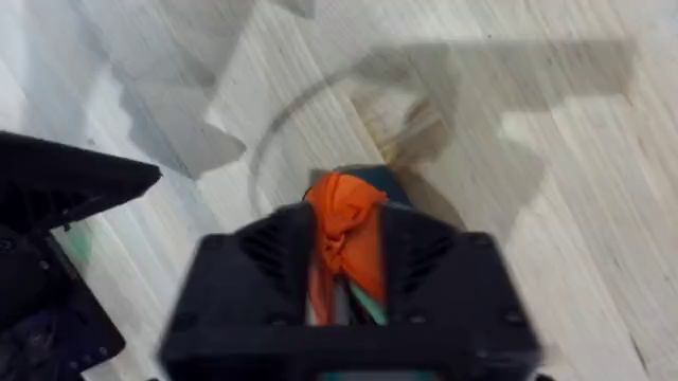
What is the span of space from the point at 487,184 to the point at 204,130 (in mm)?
204

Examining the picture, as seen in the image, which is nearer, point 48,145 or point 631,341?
point 48,145

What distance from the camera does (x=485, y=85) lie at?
0.796ft

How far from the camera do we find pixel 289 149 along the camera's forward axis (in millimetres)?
278

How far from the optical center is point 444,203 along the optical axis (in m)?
0.27

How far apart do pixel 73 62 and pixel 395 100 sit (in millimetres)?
244

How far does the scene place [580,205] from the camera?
0.25m

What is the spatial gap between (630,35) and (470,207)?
0.14 metres

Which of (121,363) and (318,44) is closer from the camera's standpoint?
(318,44)

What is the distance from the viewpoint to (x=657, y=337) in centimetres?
26.0

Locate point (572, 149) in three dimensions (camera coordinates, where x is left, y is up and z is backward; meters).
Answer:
(-0.143, 0.022, -0.242)

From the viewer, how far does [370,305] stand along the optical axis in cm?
20.6

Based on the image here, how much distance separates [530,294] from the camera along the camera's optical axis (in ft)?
0.89

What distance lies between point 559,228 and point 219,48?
26.0cm

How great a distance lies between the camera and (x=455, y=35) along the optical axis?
0.24 meters

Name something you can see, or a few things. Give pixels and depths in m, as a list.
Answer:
- orange bag [341,229]: 0.212 m

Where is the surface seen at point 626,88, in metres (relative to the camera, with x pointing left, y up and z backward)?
(-0.167, 0.057, -0.228)

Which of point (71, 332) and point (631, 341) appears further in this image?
point (71, 332)
